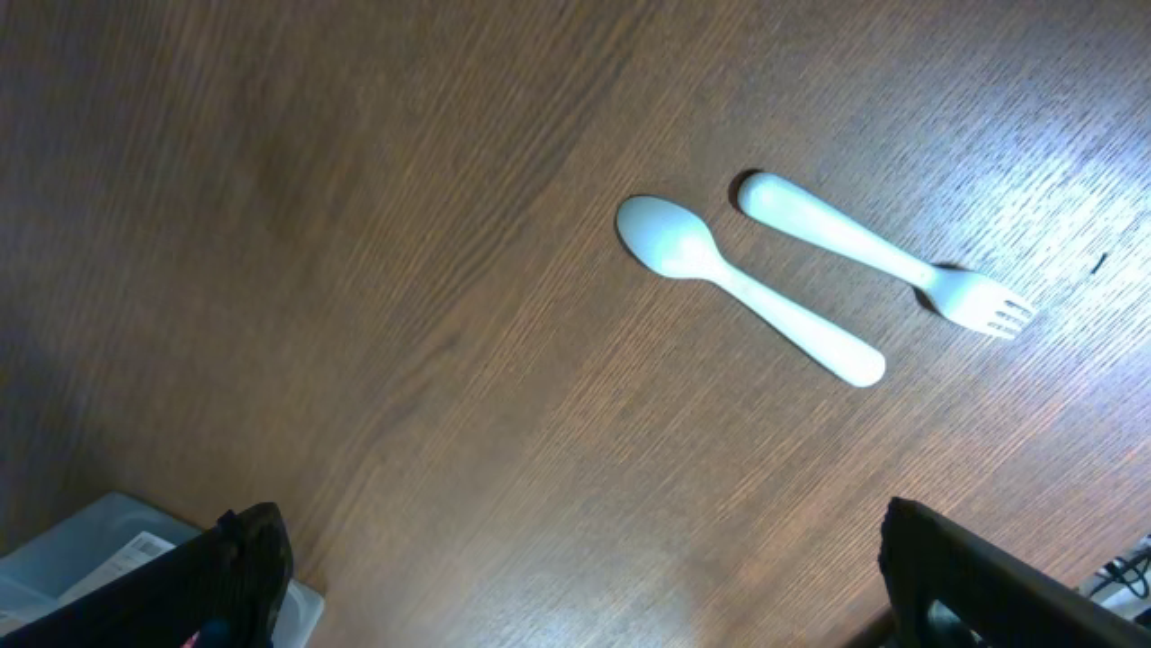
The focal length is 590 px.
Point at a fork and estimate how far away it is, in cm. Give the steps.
Location: (977, 303)
Edge pixels: (741, 185), (1024, 326)
Span in pixels = sqrt((1024 - 741)^2 + (326 - 185)^2) = 316 px
True span: about 15.8 cm
Distance from the camera = focal length * true span / span in pixels = 590 * 15.8 / 316 = 29.5 cm
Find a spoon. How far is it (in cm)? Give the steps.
Location: (666, 233)
Edge pixels: (620, 207), (877, 378)
Span in pixels = sqrt((877 - 620)^2 + (378 - 207)^2) = 309 px
True span: about 16.0 cm
Distance from the camera = focal length * true span / span in pixels = 590 * 16.0 / 309 = 30.6 cm
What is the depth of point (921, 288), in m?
0.285
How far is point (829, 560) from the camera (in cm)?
34.9
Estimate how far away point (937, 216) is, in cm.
27.6
